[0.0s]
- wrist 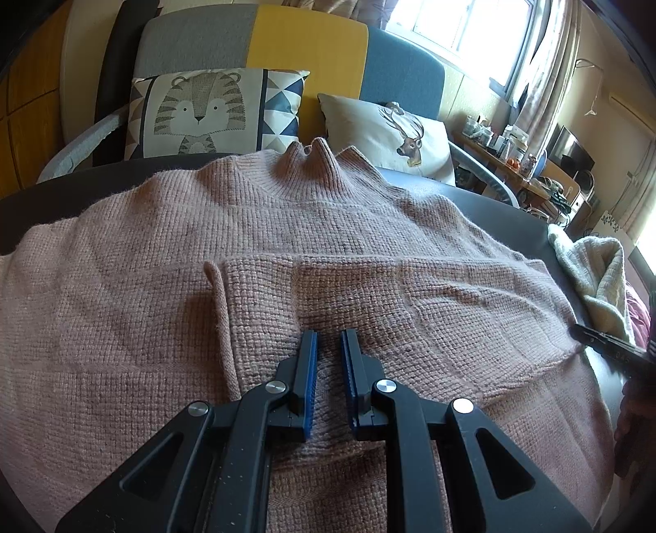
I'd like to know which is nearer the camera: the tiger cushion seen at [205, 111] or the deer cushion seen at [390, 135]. The tiger cushion.
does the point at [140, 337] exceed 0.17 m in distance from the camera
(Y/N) N.
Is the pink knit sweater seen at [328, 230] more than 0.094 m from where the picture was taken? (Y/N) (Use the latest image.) Y.
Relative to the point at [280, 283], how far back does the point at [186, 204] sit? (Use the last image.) 0.033 m.
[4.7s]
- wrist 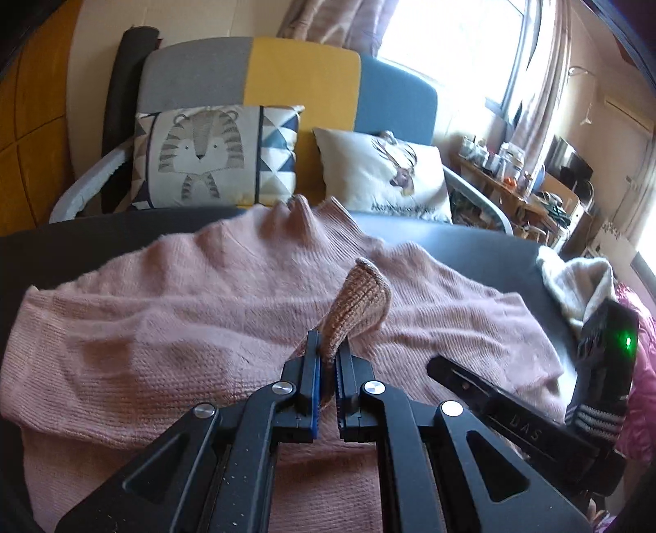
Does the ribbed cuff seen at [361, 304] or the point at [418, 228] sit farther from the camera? The point at [418, 228].
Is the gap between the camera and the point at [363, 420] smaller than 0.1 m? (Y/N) Y.
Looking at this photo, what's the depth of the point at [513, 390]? 0.171 m.
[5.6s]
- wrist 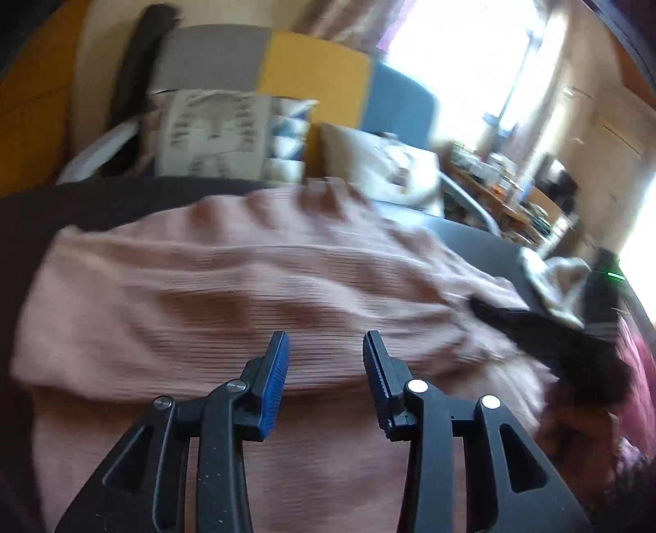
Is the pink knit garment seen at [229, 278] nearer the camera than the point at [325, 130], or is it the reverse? The pink knit garment seen at [229, 278].
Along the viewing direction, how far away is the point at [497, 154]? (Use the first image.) 0.981 m.
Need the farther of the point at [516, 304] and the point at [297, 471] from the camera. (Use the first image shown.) The point at [516, 304].
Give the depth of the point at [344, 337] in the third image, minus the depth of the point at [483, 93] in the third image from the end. -0.808 m.
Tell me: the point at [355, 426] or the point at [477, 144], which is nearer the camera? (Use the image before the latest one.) The point at [355, 426].
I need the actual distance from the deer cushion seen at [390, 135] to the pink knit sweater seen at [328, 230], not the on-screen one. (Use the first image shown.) 0.629 m.
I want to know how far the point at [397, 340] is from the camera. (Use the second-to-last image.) 0.200 m.
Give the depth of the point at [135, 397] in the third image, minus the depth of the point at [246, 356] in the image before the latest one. -0.055 m.
